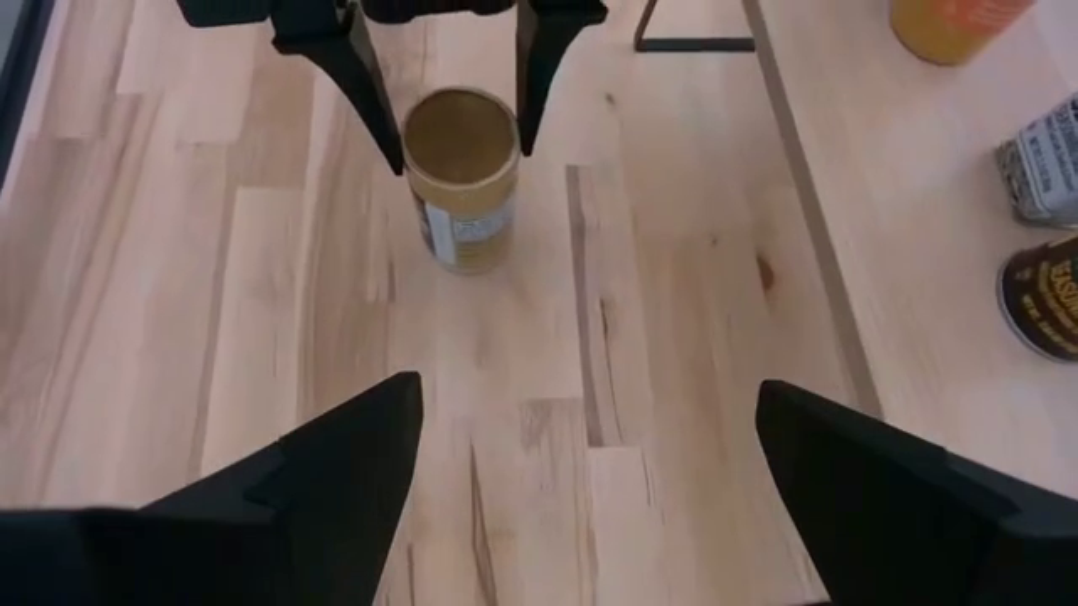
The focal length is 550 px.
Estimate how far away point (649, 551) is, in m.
0.317
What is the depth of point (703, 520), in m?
0.326
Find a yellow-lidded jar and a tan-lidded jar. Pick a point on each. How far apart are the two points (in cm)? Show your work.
Yellow-lidded jar: pixel (945, 27), depth ≈ 24.4 cm
Tan-lidded jar: pixel (462, 140), depth ≈ 26.0 cm
Difference in the image plane ≈ 22.5 cm
Depth difference = 26.0 - 24.4 = 1.6 cm
Total distance = √(difference in the image plane² + depth difference²) = √(22.5² + 1.6²) = 22.6 cm
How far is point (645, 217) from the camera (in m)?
0.385
